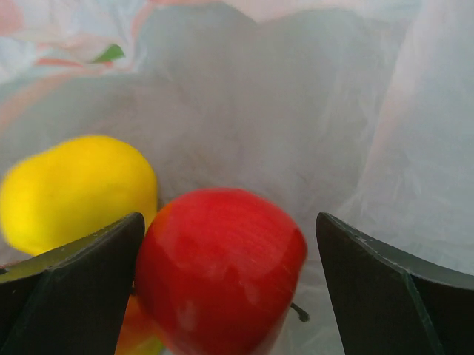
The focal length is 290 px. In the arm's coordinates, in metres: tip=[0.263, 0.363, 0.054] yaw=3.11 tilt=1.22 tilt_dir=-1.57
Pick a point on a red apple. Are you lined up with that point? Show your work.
Red apple: pixel (222, 274)
Going straight down, the gripper lands at: (236, 231)
Error right in the picture ≈ 0.003 m
Error up in the picture ≈ -0.028 m
Picture right, in the arm's axes = (cos(yaw), sin(yaw)) = (cos(3.11), sin(3.11)) = (-1.000, 0.032)
Picture up, in the arm's axes = (-sin(yaw), cos(yaw)) = (-0.032, -1.000)
Move = error right × picture right + error up × picture up = 0.003 × (-1.000, 0.032) + (-0.028) × (-0.032, -1.000) = (-0.002, 0.028) m
New position = tip + move = (0.263, 0.363) + (-0.002, 0.028) = (0.261, 0.391) m
Length of the move = √((-0.002)² + 0.028²) = 0.028 m
Lined up (within 0.02 m)? 0.028 ≥ 0.02, so no
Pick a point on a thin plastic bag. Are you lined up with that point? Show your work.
Thin plastic bag: pixel (296, 111)
Going straight down, the gripper lands at: (236, 231)
Error right in the picture ≈ 0.043 m
Error up in the picture ≈ 0.084 m
Picture right, in the arm's axes = (cos(yaw), sin(yaw)) = (cos(3.11), sin(3.11)) = (-1.000, 0.032)
Picture up, in the arm's axes = (-sin(yaw), cos(yaw)) = (-0.032, -1.000)
Move = error right × picture right + error up × picture up = 0.043 × (-1.000, 0.032) + 0.084 × (-0.032, -1.000) = (-0.046, -0.083) m
New position = tip + move = (0.263, 0.363) + (-0.046, -0.083) = (0.217, 0.280) m
Length of the move = √((-0.046)² + (-0.083)²) = 0.095 m
Lined up (within 0.02 m)? 0.095 ≥ 0.02, so no
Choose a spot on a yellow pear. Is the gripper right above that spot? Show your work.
Yellow pear: pixel (74, 188)
Going straight down, the gripper lands at: (236, 231)
Error right in the picture ≈ -0.072 m
Error up in the picture ≈ 0.012 m
Picture right, in the arm's axes = (cos(yaw), sin(yaw)) = (cos(3.11), sin(3.11)) = (-1.000, 0.032)
Picture up, in the arm's axes = (-sin(yaw), cos(yaw)) = (-0.032, -1.000)
Move = error right × picture right + error up × picture up = -0.072 × (-1.000, 0.032) + 0.012 × (-0.032, -1.000) = (0.072, -0.014) m
New position = tip + move = (0.263, 0.363) + (0.072, -0.014) = (0.335, 0.349) m
Length of the move = √(0.072² + (-0.014)²) = 0.073 m
Lined up (within 0.02 m)? 0.073 ≥ 0.02, so no
